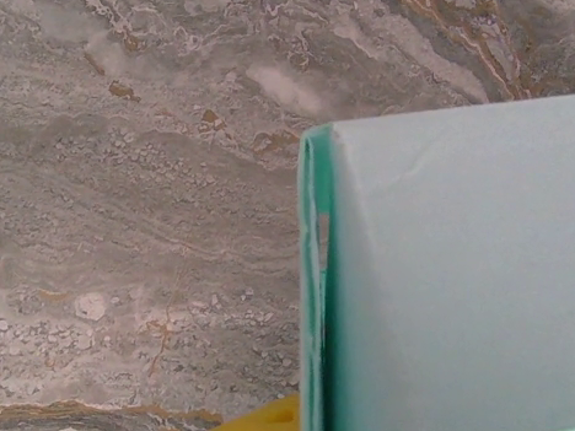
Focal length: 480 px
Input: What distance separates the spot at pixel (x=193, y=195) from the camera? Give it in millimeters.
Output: 193
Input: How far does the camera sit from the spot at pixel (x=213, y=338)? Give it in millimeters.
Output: 188
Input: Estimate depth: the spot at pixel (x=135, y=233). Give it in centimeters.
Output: 19
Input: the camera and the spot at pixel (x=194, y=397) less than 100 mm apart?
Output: No.
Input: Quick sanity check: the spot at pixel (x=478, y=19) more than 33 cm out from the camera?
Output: No.
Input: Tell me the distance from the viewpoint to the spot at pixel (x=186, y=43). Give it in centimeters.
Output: 20
